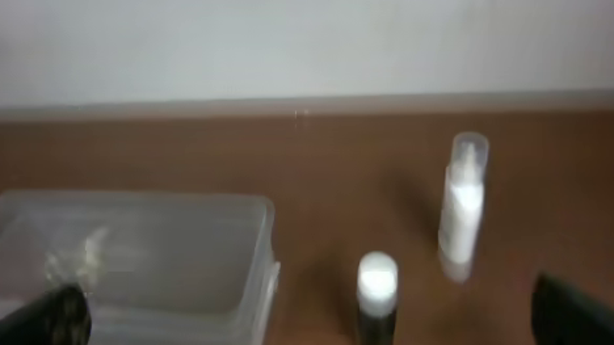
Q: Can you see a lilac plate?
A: no
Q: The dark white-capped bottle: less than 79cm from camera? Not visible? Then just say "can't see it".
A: yes
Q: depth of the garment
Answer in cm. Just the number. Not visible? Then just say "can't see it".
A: can't see it
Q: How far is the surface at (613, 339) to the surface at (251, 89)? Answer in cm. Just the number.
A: 67.9
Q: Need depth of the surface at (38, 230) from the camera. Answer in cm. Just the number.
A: 49.9
